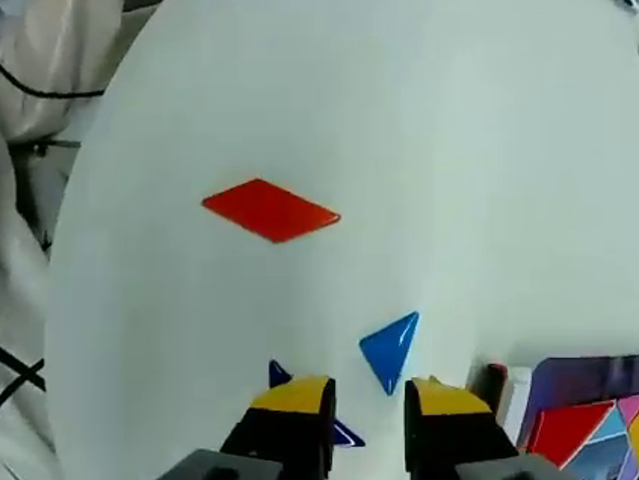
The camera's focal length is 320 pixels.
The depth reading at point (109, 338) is 0.138 m.
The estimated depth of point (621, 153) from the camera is 0.139 m.
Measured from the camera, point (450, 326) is 0.133 m away.
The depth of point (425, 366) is 0.131 m.
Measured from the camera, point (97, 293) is 0.141 m away.
